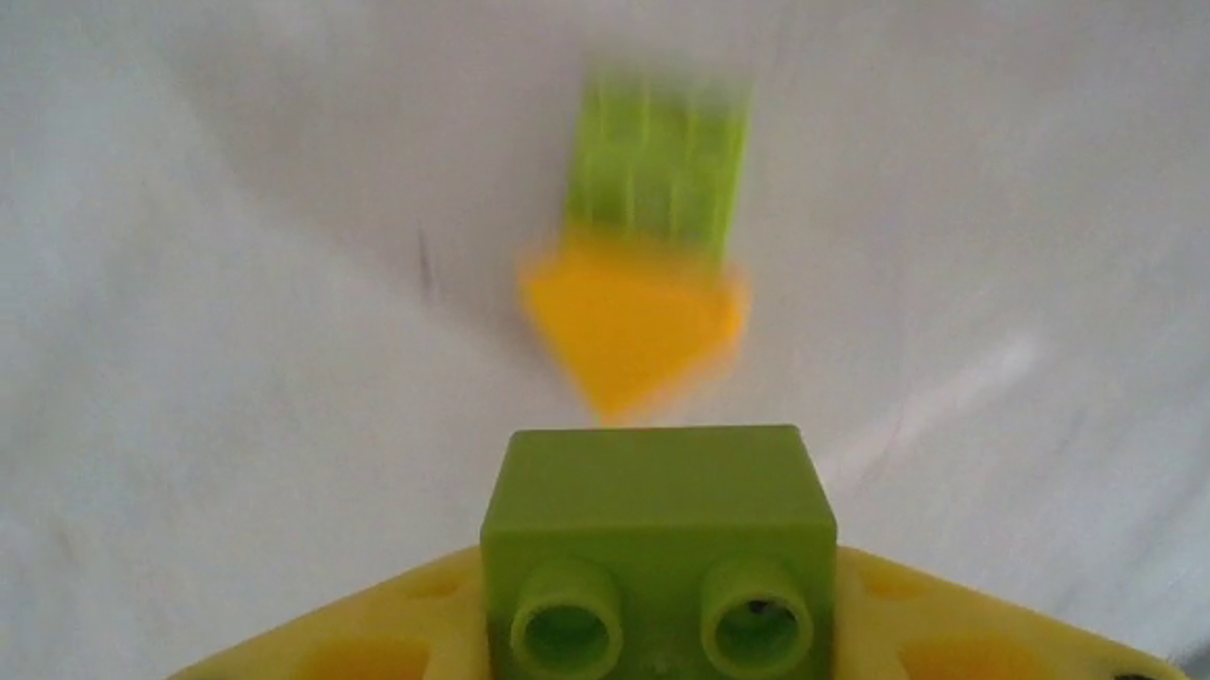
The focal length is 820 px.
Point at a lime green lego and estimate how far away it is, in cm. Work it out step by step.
Position in the image: (658, 583)
Edge pixels: (487, 603), (833, 603)
Apparent size = 833 - 487 = 346 px
Physical size: about 3.2 cm
Depth = focal length * physical size / apparent size = 820 * 3.2 / 346 = 7.6 cm
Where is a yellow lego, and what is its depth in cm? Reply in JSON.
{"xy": [637, 328], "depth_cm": 14.1}
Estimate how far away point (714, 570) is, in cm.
7.4
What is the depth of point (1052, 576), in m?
0.186
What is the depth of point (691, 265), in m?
0.142
